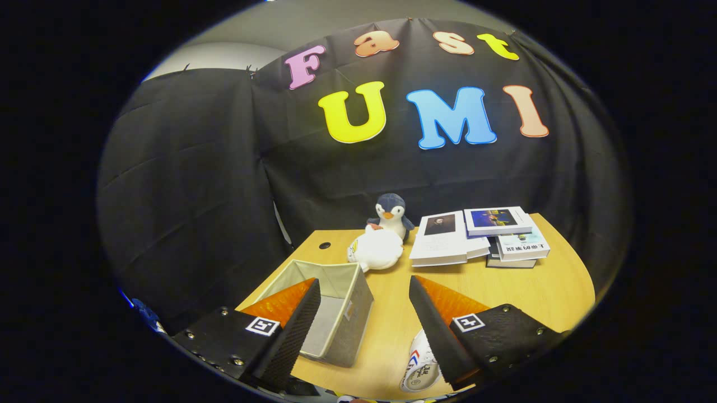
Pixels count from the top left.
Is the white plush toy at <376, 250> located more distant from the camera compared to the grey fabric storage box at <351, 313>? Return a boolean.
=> True
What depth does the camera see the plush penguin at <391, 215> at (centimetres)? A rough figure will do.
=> 63
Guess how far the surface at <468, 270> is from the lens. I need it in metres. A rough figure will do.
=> 0.45
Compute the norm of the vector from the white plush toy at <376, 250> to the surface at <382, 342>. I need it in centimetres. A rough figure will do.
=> 31
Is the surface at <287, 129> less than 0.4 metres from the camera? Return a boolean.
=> False
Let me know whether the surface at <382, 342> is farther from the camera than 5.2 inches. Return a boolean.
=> True
